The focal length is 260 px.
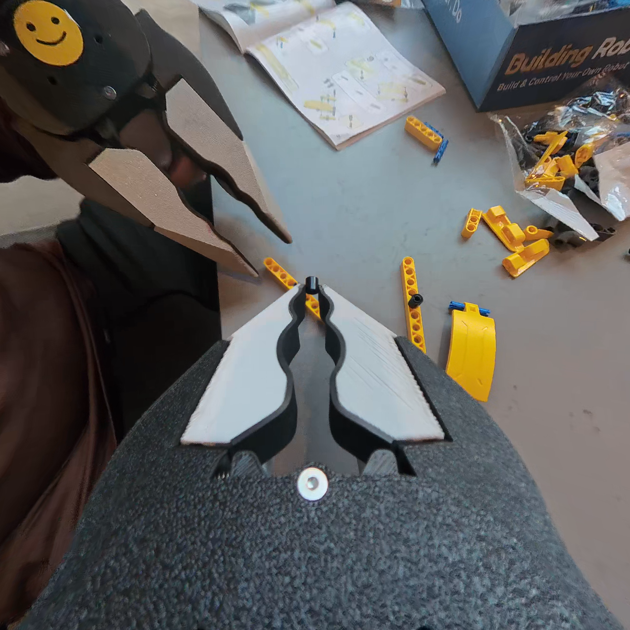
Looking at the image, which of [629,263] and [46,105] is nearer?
[46,105]

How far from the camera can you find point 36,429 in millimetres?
204

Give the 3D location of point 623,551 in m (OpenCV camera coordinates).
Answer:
(0.152, 0.117, 0.130)

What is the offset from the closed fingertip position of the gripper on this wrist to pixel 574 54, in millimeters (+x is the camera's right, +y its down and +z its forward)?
(202, -188, 52)

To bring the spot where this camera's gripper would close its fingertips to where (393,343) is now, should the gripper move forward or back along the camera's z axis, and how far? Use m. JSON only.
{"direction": "back", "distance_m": 0.058}

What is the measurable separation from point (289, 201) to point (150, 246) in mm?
213

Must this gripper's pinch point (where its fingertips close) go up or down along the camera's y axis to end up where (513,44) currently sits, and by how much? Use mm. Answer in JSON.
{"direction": "up", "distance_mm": 184}

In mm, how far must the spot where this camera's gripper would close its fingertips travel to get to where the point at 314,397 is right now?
67

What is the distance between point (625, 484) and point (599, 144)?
0.23 m

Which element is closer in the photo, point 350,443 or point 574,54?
point 350,443

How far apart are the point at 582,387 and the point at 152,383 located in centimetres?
32.9

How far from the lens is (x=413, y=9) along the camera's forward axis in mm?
300

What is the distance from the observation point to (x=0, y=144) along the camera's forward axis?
211 millimetres

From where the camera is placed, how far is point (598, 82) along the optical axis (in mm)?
215

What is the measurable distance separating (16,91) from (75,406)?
222 mm

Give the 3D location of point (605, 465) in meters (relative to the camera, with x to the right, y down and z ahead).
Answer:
(0.158, 0.082, 0.143)

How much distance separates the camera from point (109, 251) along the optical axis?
0.32 metres

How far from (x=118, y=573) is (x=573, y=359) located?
22.6 centimetres

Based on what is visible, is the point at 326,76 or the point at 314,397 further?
the point at 326,76

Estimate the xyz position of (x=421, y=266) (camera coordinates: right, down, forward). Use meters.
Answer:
(0.077, -0.035, 0.192)

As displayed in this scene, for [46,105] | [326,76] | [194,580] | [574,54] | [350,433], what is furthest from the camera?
[326,76]

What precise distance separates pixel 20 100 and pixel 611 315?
1.143 ft

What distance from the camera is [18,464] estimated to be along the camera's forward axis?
7.70 inches

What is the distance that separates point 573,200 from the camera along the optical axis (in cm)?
19.9

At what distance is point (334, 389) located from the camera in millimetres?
77

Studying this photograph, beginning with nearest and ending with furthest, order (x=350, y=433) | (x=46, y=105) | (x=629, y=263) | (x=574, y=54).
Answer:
(x=350, y=433) < (x=46, y=105) < (x=629, y=263) < (x=574, y=54)

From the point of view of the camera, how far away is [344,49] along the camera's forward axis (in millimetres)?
273
